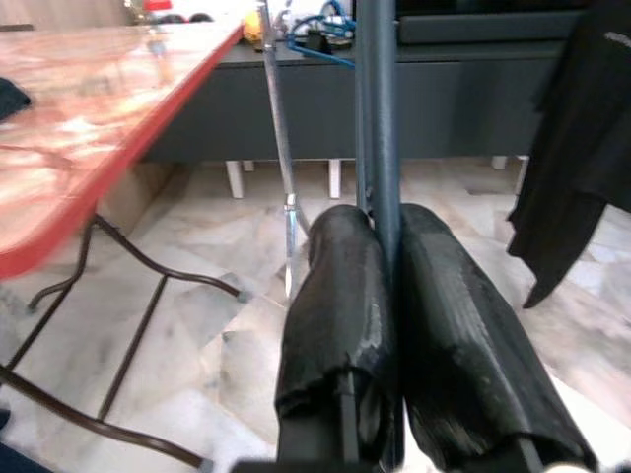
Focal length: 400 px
Taking 600 mm as the threshold, is pixel (246, 355) beyond it from the camera?
yes
Is pixel (217, 386) or is pixel (161, 324) the farther one from the camera?
pixel (161, 324)
Estimate the distance from the camera to pixel (377, 160).
about 80 mm
Find the depth of pixel (544, 145).
about 925 mm
Find the distance between pixel (269, 15) and the camera.
about 772 mm
What depth does the camera see pixel (288, 163) at?
about 875 mm
